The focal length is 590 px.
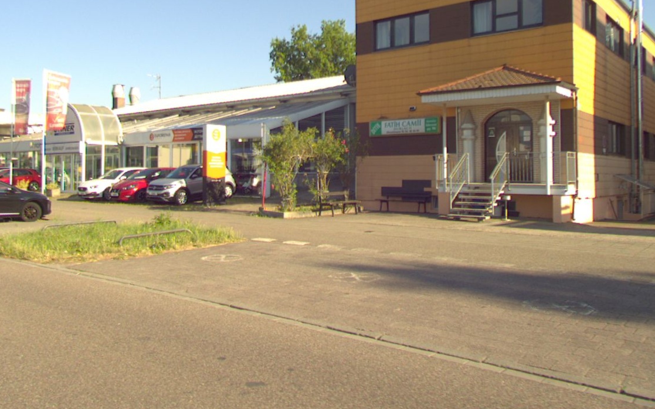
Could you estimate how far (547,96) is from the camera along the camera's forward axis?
18.0 meters

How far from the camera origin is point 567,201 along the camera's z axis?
18.5 m

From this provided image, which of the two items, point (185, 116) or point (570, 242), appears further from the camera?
point (185, 116)

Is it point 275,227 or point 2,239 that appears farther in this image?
point 275,227

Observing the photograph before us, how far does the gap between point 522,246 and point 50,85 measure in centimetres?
2556

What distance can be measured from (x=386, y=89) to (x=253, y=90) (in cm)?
1537

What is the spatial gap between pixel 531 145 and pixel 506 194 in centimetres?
175

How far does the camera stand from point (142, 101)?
1839 inches

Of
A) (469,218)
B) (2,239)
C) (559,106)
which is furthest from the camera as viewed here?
(559,106)

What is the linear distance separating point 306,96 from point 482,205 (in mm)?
16311

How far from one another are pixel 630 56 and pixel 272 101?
58.6 ft

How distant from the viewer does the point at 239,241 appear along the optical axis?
11667mm

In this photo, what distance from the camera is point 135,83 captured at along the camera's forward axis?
5255 centimetres

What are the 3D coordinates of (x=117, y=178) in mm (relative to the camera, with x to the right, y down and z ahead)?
(-9159, -1093, 24856)

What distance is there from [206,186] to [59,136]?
1322cm

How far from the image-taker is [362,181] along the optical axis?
920 inches

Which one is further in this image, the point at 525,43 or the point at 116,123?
the point at 116,123

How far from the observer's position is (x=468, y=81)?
18.8 meters

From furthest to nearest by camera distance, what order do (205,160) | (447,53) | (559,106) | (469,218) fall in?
(205,160)
(447,53)
(559,106)
(469,218)

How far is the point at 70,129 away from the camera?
30.5 metres

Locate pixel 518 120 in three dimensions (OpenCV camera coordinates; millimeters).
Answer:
(6374, -2768, 20066)

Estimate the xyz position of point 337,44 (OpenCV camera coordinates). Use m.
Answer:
(1.24, -19.93, 73.77)

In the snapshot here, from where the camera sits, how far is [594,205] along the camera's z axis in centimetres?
2104
